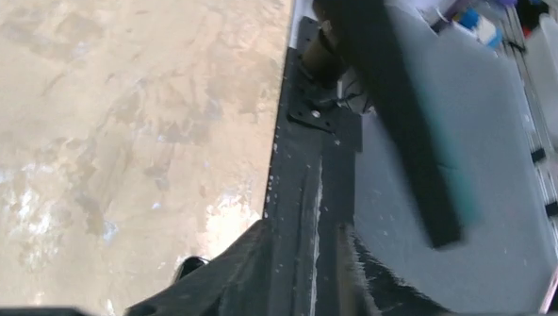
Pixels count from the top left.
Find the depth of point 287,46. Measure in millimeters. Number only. 593
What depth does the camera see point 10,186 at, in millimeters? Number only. 367
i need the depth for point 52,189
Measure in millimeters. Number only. 378
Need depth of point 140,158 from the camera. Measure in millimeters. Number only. 424
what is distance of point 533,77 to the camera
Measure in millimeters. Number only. 896
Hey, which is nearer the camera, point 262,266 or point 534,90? point 262,266
